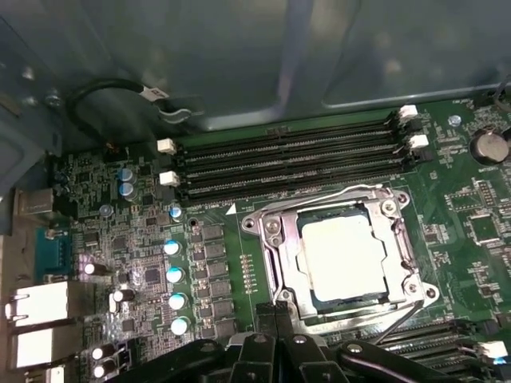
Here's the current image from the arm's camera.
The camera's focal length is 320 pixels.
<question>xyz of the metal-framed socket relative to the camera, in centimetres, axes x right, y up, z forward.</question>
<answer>(1.2, -2.5, 18.0)</answer>
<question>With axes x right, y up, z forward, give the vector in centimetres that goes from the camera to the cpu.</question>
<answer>(5.0, -3.5, 17.3)</answer>
